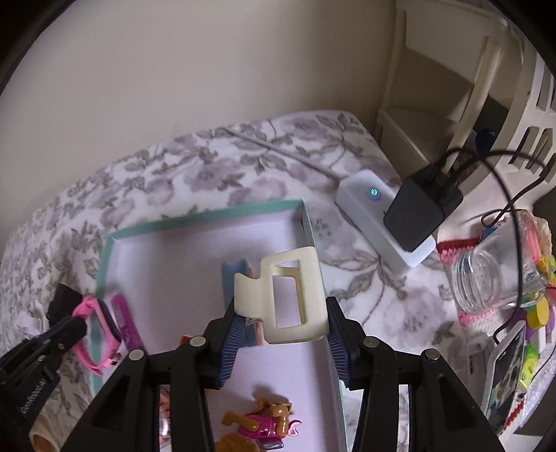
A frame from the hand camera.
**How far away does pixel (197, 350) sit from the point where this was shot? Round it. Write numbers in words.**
seven centimetres

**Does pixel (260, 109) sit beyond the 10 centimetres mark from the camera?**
yes

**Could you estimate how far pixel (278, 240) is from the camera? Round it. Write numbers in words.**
twenty-one centimetres

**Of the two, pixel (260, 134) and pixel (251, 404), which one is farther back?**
pixel (260, 134)

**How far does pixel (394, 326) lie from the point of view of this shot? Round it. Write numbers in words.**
sixteen centimetres

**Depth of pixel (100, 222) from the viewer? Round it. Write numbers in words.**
twenty-four centimetres

